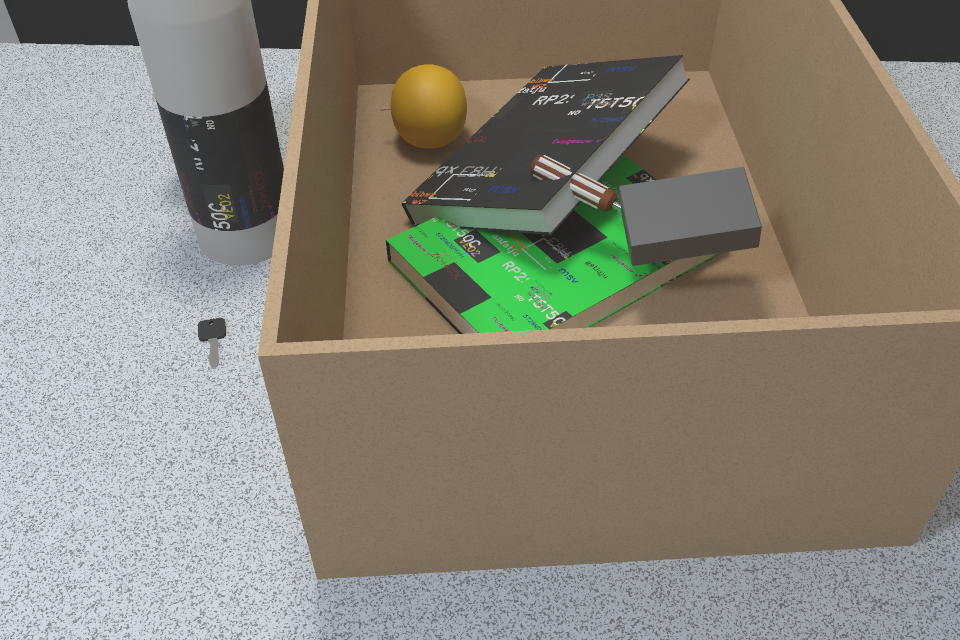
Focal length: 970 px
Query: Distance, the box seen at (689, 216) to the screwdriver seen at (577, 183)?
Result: About 9.7 centimeters.
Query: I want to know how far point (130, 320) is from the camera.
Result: About 80.8 centimeters.
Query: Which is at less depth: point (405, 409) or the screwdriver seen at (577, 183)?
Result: Point (405, 409).
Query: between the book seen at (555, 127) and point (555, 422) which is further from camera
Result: The book seen at (555, 127).
